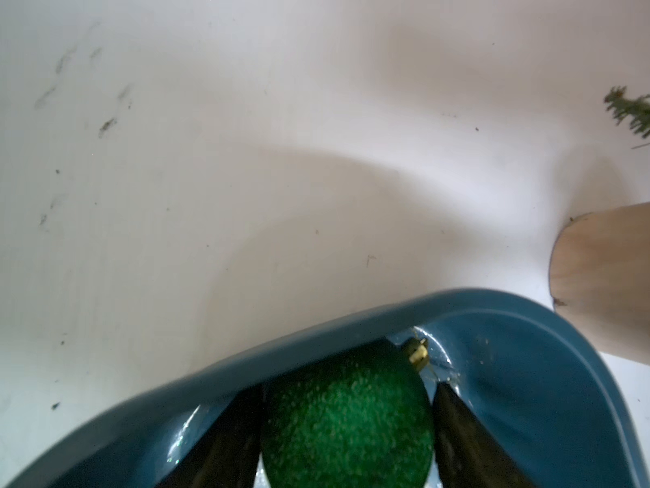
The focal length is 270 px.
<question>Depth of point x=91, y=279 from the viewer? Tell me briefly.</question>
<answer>Its depth is about 0.118 m.</answer>
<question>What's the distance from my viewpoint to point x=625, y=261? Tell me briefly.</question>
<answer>Roughly 0.107 m.</answer>
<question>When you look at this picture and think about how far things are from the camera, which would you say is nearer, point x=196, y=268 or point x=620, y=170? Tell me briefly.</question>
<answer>Point x=196, y=268 is nearer.</answer>
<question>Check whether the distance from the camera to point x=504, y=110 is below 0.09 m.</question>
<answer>No</answer>
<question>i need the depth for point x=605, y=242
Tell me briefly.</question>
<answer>Depth: 0.117 m.</answer>
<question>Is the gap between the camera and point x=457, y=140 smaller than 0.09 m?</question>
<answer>No</answer>
